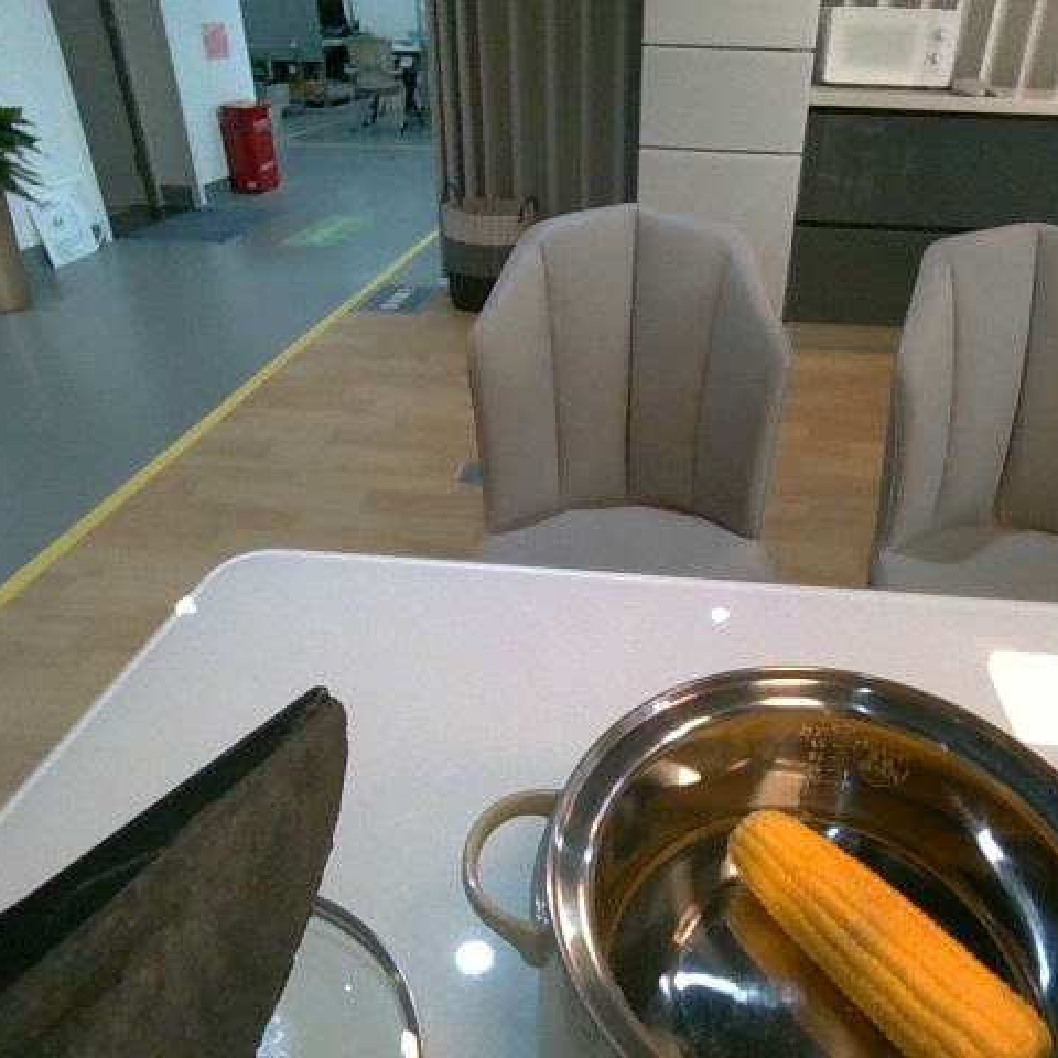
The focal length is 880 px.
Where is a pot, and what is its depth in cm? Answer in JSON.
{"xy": [580, 884], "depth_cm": 35.5}
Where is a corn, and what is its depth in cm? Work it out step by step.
Position in the image: (891, 957)
Opposite edges: (846, 995), (920, 910)
Size in pixels = sqrt((920 - 846)**2 + (995 - 910)**2) = 113 px
Actual size ~ 5.0 cm
Distance = focal length * actual size / size in pixels = 880 * 5.0 / 113 = 38.9 cm
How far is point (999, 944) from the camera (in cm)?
41.3
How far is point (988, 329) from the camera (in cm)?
125.9
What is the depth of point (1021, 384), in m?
1.301
